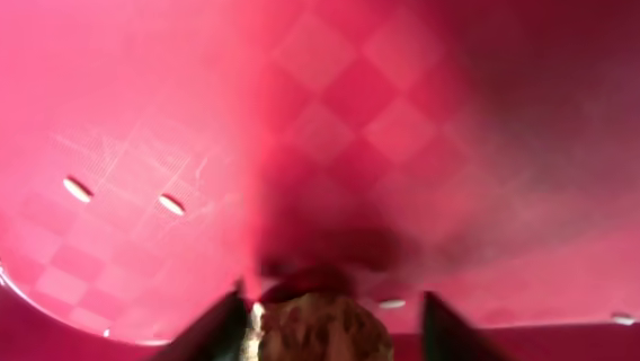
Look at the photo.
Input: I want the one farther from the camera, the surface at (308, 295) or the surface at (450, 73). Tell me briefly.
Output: The surface at (308, 295) sits farther back.
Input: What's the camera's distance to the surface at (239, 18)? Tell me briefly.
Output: Maybe 0.071 meters.
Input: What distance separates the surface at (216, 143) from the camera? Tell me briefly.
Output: The depth is 0.085 meters.
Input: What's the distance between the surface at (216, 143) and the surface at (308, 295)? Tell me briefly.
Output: That's roughly 0.047 meters.
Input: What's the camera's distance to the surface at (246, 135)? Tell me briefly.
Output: 0.084 meters, roughly.
